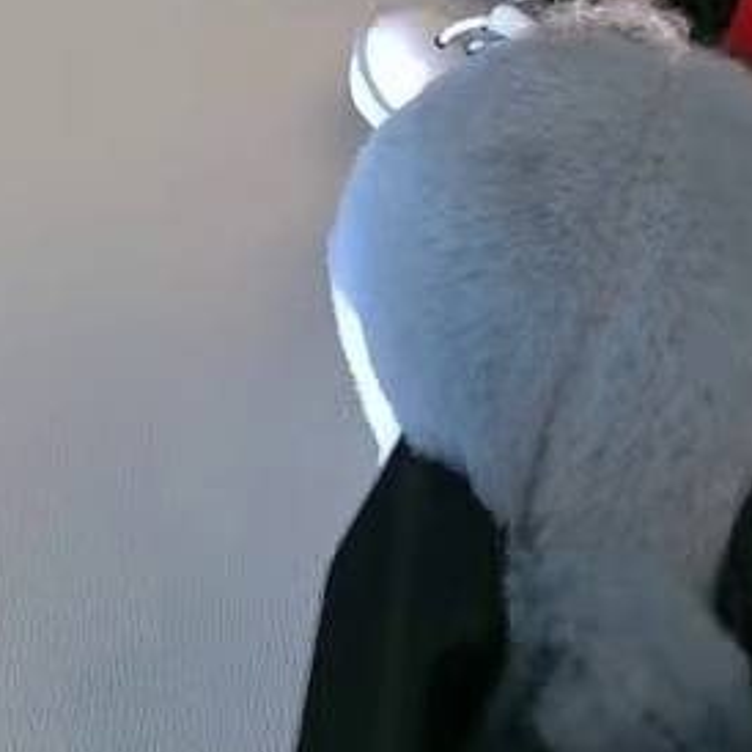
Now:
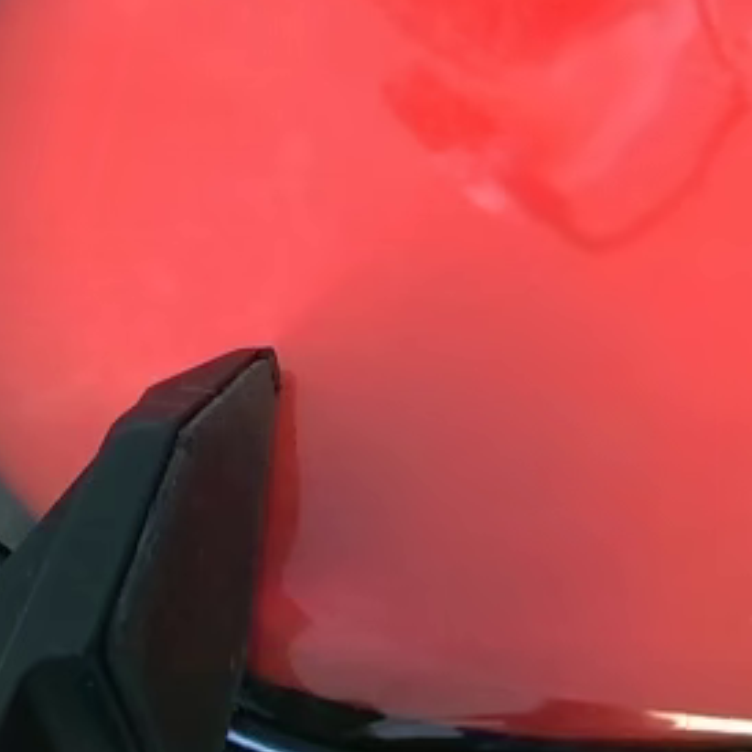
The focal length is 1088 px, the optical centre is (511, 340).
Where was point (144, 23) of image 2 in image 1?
out of view
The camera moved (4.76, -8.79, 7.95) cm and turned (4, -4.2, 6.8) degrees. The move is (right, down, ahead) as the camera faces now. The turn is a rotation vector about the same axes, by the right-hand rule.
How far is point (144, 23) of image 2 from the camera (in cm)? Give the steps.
In image 1: out of view, so can't triangulate
Depth ≈ 15.3 cm
